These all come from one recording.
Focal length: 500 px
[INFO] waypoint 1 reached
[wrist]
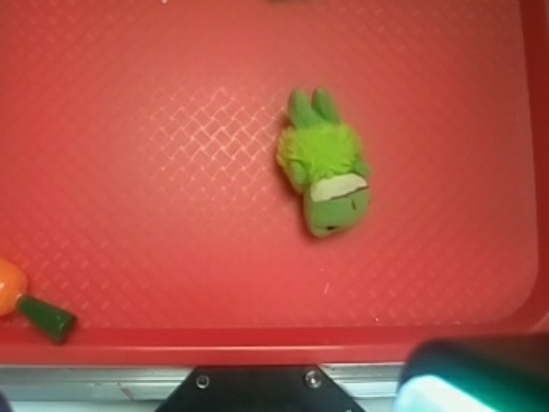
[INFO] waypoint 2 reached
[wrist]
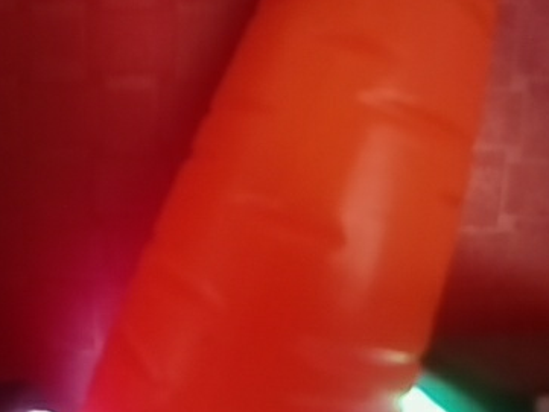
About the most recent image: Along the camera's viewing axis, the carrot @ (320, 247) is 4.5 cm out.
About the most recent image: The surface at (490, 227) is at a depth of 6.2 cm.
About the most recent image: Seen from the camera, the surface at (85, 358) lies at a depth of 5.8 cm.
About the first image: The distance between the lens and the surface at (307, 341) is 27.0 cm.
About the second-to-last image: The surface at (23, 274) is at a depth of 24.6 cm.
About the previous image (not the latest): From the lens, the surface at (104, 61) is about 28.4 cm away.
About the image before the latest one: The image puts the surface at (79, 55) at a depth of 28.2 cm.
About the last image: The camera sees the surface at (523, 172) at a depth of 6.1 cm.
